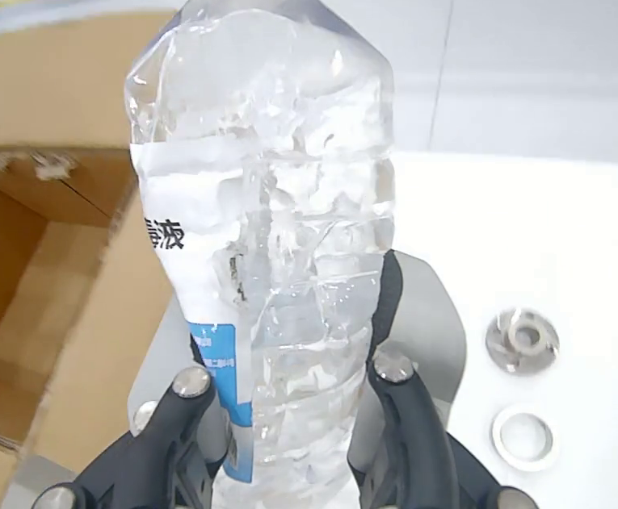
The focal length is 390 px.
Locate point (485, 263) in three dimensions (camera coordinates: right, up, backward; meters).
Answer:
(0.163, -0.012, -0.369)

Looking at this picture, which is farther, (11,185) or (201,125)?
(11,185)

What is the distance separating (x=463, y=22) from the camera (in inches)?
51.43

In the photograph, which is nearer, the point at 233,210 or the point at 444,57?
the point at 233,210

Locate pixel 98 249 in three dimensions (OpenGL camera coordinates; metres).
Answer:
(-0.272, 0.002, -0.494)

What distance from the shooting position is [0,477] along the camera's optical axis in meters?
0.23

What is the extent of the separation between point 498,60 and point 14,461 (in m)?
1.43

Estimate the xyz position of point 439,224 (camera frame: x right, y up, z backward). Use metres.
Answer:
(0.129, 0.026, -0.395)

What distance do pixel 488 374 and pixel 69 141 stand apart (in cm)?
41.4

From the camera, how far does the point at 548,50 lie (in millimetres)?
1172

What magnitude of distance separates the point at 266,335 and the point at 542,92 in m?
1.31

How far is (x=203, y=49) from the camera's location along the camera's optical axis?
0.08 m

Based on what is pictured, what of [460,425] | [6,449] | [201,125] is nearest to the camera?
[201,125]

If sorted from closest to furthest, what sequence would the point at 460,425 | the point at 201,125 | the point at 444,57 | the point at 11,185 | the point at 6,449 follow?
the point at 201,125, the point at 6,449, the point at 460,425, the point at 11,185, the point at 444,57

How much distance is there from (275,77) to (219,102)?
1.3 cm

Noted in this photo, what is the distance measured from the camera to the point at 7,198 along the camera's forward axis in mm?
481

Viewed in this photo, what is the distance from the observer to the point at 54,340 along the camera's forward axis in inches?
18.06

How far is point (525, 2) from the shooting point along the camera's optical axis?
127.4 cm

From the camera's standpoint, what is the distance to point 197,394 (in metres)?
0.09

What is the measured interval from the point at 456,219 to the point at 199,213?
35.5 centimetres

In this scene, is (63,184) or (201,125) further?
(63,184)

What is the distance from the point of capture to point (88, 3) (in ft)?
6.16

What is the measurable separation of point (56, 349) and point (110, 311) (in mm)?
266
